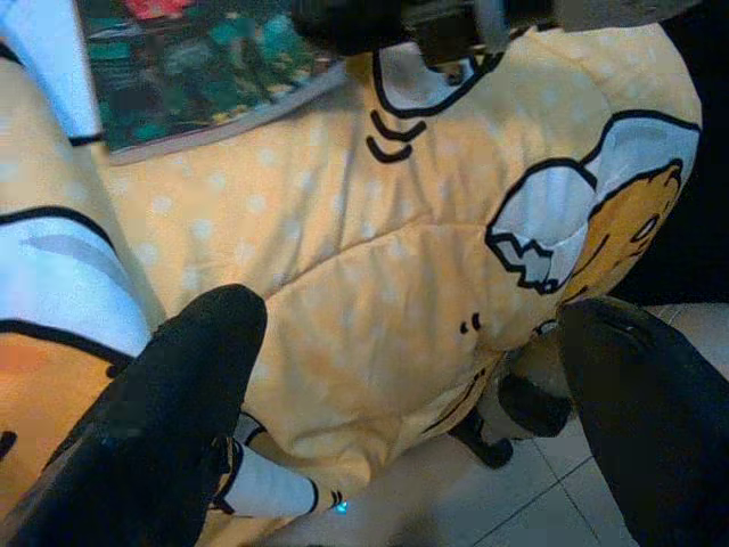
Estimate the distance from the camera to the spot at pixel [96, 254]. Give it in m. 0.207 m
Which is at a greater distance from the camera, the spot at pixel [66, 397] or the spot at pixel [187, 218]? the spot at pixel [187, 218]
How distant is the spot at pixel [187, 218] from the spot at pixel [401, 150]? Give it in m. 0.129 m
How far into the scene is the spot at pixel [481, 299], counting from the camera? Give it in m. 0.323 m
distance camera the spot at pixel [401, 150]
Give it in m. 0.282 m
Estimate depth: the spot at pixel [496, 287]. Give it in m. 0.326 m
